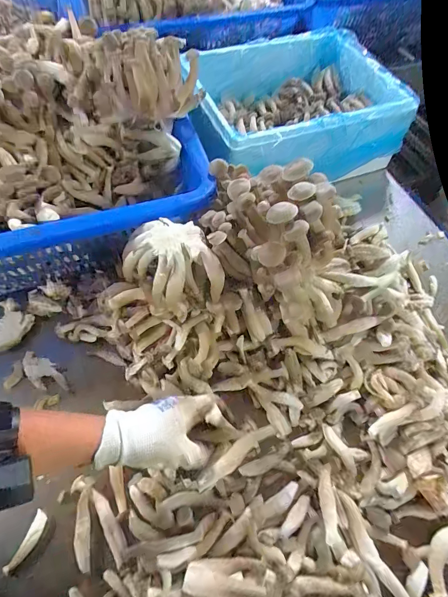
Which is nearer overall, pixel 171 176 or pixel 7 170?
pixel 7 170

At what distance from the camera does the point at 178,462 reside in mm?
355

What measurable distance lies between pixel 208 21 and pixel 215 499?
97.0 cm

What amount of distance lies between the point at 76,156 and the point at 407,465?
2.086 feet

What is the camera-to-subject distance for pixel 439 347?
542 mm

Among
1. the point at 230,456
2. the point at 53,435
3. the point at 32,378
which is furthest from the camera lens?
the point at 32,378

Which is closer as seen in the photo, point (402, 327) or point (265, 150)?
point (402, 327)

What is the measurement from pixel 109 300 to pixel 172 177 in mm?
244

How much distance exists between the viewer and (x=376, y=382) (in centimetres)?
47.9

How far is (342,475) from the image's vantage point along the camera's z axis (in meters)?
0.463

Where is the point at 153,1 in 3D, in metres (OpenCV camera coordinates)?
(-0.169, -0.707, 0.836)

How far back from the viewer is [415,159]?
132.7 cm

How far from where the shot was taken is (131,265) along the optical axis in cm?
48.0

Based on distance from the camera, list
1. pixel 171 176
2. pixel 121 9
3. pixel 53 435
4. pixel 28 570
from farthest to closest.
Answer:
pixel 121 9, pixel 171 176, pixel 28 570, pixel 53 435

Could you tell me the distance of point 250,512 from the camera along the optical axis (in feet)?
1.349

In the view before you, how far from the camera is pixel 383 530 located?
17.00 inches

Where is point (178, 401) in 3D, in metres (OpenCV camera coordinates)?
(-0.049, 0.111, 0.379)

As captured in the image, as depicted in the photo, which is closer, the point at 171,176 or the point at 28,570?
the point at 28,570

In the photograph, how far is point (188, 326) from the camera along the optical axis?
0.480 meters

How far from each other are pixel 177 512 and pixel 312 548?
0.165m

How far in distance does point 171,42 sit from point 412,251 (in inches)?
21.52

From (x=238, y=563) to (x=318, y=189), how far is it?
1.329 ft

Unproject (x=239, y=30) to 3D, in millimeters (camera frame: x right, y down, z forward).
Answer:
(38, -663, 871)
